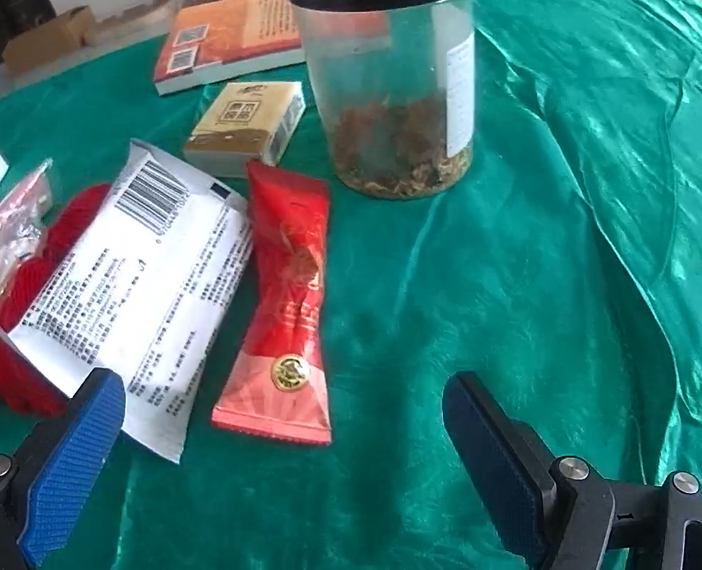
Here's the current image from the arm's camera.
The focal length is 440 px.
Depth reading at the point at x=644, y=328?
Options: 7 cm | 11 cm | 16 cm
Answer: 16 cm
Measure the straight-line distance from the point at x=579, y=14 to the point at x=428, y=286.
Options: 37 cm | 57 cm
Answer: 37 cm
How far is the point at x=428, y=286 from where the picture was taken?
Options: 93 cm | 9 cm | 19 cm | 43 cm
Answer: 19 cm
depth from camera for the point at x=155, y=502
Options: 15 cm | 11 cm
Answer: 15 cm
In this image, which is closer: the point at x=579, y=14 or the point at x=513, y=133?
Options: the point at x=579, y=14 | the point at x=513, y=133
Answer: the point at x=513, y=133
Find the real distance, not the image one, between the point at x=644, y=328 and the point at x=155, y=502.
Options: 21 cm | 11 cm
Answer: 21 cm
